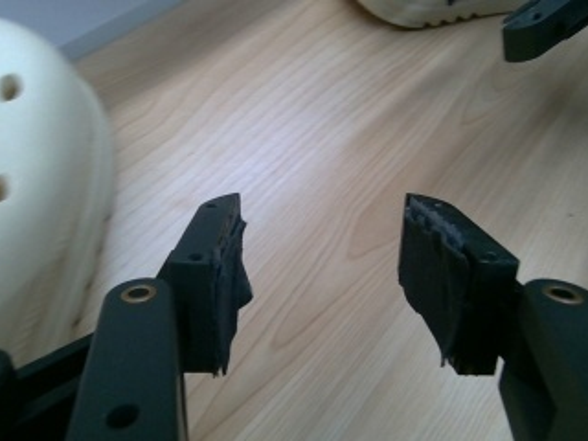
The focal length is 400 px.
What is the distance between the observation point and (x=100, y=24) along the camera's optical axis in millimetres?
205

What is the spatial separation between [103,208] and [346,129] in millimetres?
138

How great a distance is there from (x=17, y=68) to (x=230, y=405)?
0.478 feet

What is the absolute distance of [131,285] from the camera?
2.82 inches

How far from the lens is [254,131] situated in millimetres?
216

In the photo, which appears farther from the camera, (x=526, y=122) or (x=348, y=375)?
(x=526, y=122)

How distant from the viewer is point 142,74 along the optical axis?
21.1 centimetres

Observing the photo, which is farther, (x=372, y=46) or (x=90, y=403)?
(x=372, y=46)

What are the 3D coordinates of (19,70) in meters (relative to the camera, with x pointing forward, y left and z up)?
(0.126, 0.089, 0.049)

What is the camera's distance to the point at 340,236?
207mm

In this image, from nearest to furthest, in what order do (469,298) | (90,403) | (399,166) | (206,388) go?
1. (90,403)
2. (469,298)
3. (206,388)
4. (399,166)

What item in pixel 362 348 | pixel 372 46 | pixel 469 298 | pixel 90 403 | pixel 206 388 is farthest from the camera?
pixel 372 46

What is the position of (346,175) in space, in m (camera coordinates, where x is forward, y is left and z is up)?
(0.221, -0.029, 0.025)

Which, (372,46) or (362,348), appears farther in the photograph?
(372,46)

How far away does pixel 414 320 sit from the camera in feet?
0.66

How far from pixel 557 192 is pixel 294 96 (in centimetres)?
17.9

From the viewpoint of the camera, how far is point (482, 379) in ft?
0.65

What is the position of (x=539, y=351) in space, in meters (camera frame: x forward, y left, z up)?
(0.062, -0.038, -0.020)

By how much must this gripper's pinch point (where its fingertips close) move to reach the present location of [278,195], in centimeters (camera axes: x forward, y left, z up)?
(9.4, 1.5, 1.5)

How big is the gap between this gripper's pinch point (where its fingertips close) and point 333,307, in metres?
0.09

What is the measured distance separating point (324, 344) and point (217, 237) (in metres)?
0.12

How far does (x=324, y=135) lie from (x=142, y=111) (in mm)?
99

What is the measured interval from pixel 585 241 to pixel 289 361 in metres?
0.20

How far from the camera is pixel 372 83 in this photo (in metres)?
0.25

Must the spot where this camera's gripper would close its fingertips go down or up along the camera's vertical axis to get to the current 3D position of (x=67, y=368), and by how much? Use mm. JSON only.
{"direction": "down", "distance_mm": 23}

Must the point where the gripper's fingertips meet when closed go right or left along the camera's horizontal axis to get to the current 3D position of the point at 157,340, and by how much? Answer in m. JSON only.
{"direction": "left", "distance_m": 0.027}

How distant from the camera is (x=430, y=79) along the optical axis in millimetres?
267
